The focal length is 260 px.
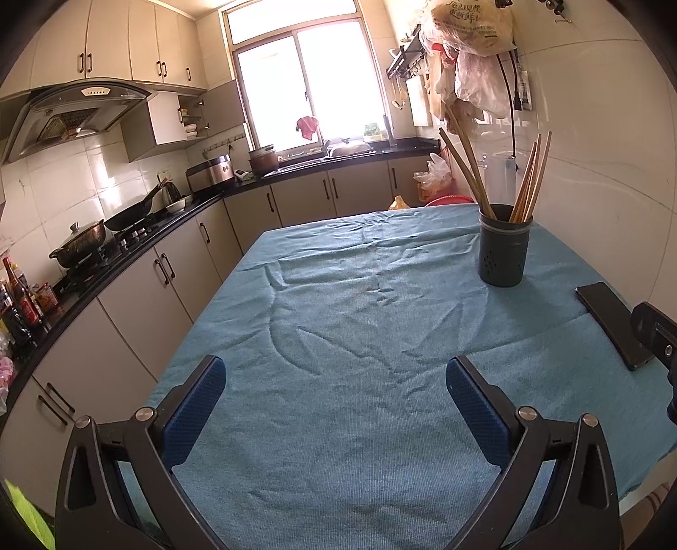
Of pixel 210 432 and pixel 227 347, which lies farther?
pixel 227 347

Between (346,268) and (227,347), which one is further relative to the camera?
(346,268)

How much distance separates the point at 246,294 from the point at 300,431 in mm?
285

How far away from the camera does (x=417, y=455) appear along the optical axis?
16.7 centimetres

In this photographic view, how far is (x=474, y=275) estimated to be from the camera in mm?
358

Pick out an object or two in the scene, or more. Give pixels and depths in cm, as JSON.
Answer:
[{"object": "tablecloth", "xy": [338, 338], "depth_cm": 30.7}]

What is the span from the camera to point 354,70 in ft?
5.122

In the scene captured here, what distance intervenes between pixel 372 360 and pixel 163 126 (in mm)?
1864

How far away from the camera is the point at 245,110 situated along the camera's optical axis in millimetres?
1739

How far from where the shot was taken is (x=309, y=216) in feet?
5.297

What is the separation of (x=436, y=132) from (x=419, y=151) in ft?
0.569

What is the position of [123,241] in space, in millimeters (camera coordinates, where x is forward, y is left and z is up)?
(875, 962, 184)

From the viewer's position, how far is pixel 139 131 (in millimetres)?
1099

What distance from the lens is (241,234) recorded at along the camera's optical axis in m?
1.704

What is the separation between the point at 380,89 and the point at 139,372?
231.7 cm

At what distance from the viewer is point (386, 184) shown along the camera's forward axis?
147.4 centimetres

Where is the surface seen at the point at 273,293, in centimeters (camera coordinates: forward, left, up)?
(42.3, 10.5, -1.9)

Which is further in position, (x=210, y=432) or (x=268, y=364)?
(x=268, y=364)
